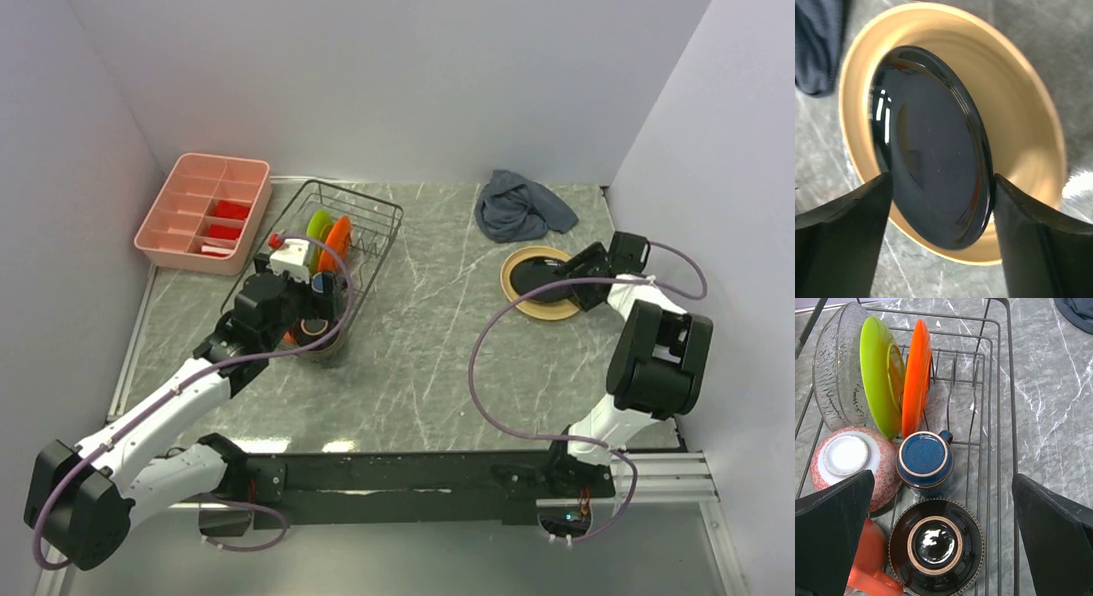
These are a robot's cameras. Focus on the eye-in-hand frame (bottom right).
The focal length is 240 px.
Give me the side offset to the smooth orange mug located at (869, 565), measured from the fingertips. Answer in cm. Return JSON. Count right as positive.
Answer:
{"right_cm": -6.7}
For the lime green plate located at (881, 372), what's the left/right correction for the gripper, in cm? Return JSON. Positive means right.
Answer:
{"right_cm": -7.2}
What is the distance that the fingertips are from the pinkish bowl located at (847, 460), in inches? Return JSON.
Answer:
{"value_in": 6.2}
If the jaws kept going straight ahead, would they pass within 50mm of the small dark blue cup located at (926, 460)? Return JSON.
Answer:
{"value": false}
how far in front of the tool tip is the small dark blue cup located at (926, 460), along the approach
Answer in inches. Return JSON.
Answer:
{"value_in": 2.6}
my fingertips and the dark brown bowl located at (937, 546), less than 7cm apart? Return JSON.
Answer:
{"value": false}
